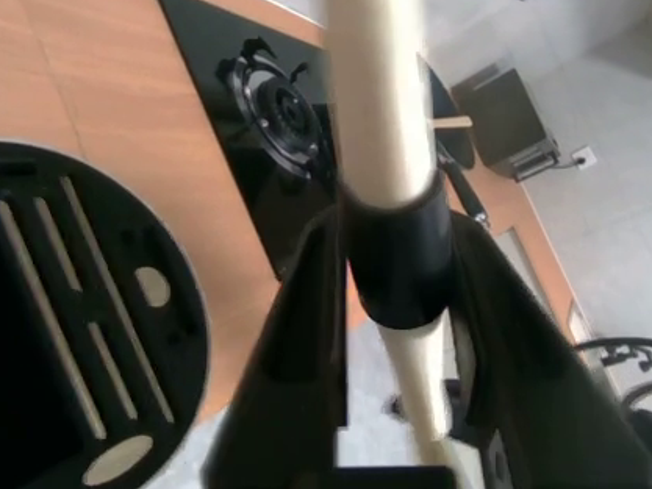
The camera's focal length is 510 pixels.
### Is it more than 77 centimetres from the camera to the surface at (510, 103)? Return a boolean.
true

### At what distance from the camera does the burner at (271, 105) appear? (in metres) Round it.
around 0.75 metres

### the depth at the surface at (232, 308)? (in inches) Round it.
around 22 inches

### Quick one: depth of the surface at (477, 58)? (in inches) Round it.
around 59 inches

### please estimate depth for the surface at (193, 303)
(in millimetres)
around 234 millimetres

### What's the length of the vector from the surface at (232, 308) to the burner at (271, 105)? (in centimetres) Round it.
around 34 centimetres

